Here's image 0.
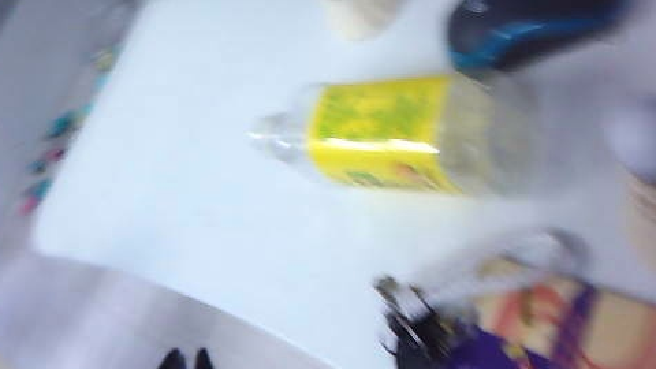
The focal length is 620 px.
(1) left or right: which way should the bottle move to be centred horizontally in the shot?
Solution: Left
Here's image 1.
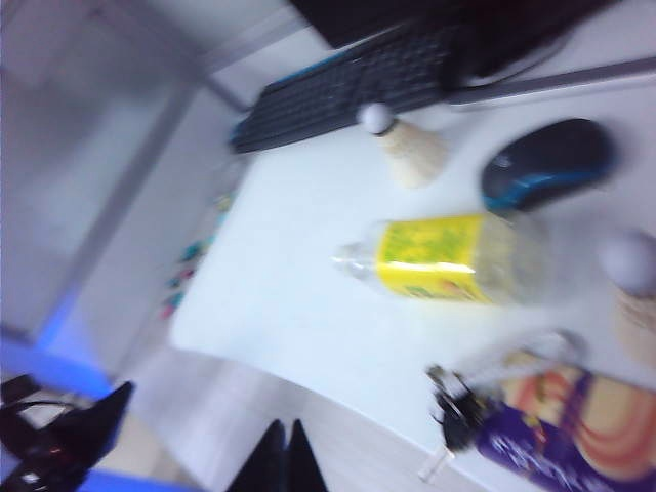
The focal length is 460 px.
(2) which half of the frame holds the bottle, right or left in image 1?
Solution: Right
